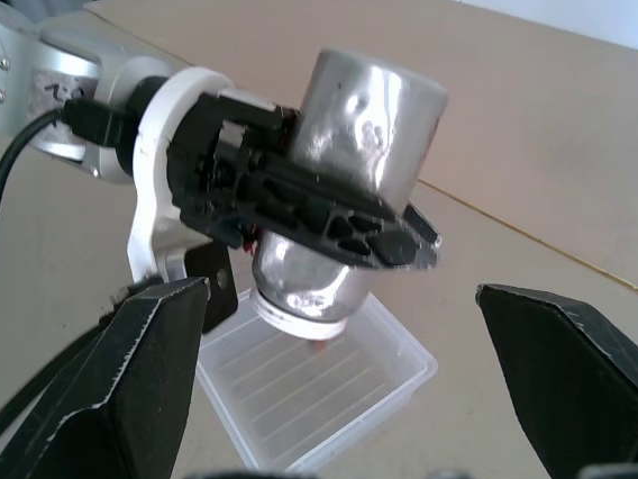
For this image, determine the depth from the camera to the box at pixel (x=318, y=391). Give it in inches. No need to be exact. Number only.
10
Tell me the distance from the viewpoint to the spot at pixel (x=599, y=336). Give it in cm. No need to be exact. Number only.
7
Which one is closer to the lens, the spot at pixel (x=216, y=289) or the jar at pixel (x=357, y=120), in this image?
jar at pixel (x=357, y=120)
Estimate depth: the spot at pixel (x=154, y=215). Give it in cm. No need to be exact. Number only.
17
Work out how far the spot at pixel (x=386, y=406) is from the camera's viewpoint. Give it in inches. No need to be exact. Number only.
10
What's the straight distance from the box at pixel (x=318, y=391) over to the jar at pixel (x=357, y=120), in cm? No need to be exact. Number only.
17
